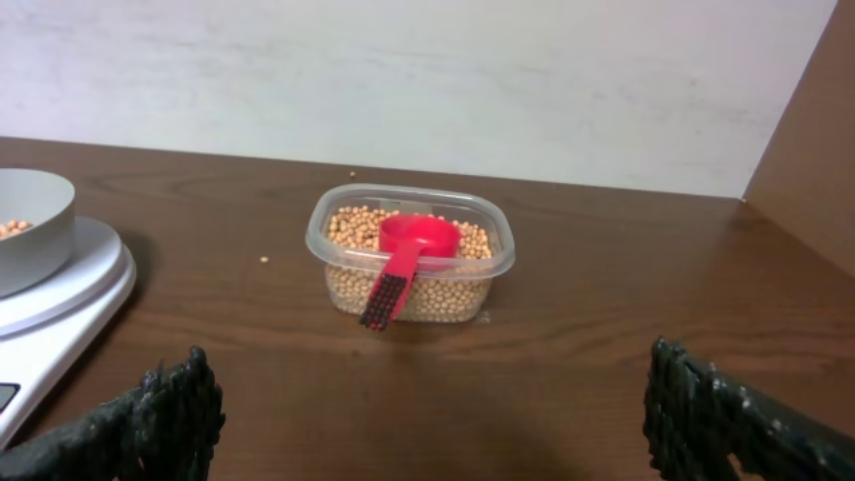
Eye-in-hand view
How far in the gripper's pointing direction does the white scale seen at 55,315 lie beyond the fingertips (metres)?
0.161 metres
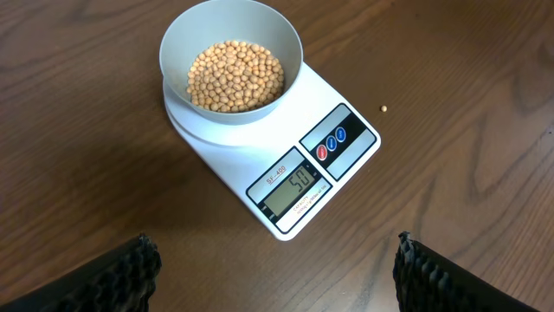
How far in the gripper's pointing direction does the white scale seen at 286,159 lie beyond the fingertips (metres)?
0.176 metres
